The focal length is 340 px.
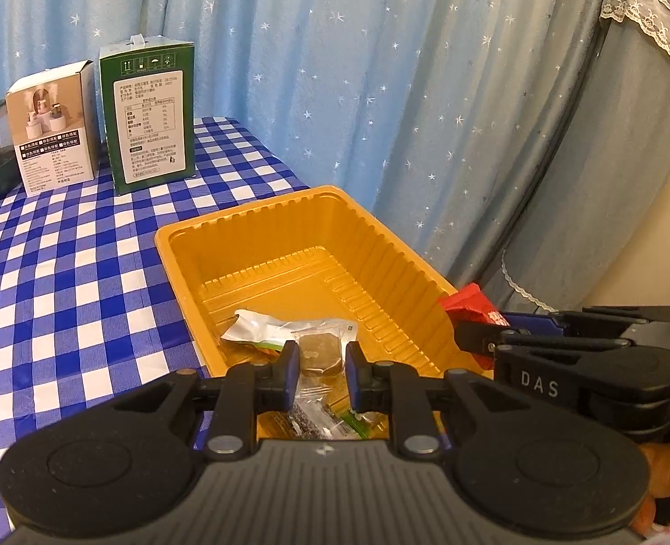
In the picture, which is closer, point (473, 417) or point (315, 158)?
point (473, 417)

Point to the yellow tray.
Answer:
(243, 213)

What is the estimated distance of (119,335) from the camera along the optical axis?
0.845 feet

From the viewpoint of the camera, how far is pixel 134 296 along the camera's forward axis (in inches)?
11.48

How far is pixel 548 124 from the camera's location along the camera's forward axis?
0.848 m

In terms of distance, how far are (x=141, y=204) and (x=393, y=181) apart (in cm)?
78.4

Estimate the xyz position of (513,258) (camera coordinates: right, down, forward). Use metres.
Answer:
(0.638, -0.049, 1.078)

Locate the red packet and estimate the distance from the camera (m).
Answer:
[468, 304], 0.193 m

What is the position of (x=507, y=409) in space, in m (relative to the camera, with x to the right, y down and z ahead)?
(0.046, 0.036, 0.075)

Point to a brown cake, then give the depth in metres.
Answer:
(319, 351), 0.265 metres

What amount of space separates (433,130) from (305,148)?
0.364m

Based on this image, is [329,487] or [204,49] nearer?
[329,487]

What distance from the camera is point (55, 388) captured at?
200 millimetres

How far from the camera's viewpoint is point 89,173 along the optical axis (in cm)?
40.6

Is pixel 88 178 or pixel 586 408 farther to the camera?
pixel 88 178

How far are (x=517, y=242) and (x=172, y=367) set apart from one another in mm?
1147

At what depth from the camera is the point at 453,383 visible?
0.087 meters

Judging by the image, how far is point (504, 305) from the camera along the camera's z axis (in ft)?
3.636

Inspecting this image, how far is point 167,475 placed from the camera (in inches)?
1.84

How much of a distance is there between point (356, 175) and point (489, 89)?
477 millimetres
